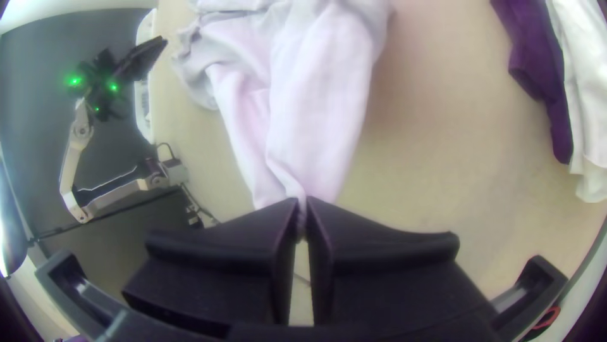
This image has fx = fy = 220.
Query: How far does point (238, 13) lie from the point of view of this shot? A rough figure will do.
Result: 27 cm.
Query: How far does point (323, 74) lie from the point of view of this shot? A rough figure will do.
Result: 15 cm.
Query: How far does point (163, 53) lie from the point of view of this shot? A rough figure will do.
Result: 54 cm.
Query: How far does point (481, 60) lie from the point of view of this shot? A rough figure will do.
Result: 15 cm.
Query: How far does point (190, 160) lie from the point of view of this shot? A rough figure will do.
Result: 54 cm.
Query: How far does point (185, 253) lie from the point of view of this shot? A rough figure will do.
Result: 4 cm.
